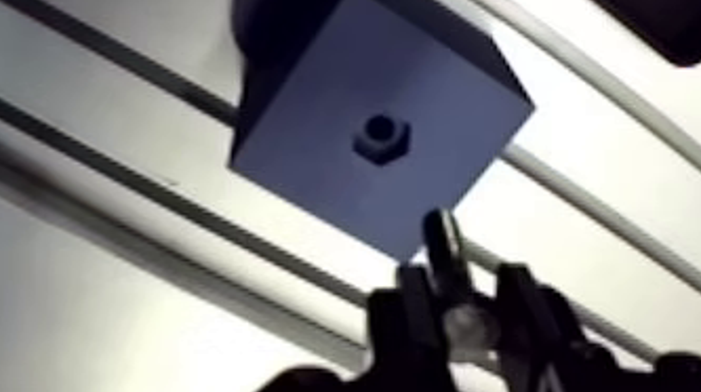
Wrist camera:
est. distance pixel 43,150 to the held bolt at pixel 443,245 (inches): 9
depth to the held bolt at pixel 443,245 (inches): 7
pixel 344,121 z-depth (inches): 10
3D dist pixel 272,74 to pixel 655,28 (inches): 6
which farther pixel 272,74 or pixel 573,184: pixel 573,184
